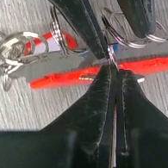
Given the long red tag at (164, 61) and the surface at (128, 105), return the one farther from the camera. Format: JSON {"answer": "long red tag at (164, 61)"}
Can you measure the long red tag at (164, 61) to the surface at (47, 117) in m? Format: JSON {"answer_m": 0.090}
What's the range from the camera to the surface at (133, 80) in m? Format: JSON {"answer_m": 0.127}
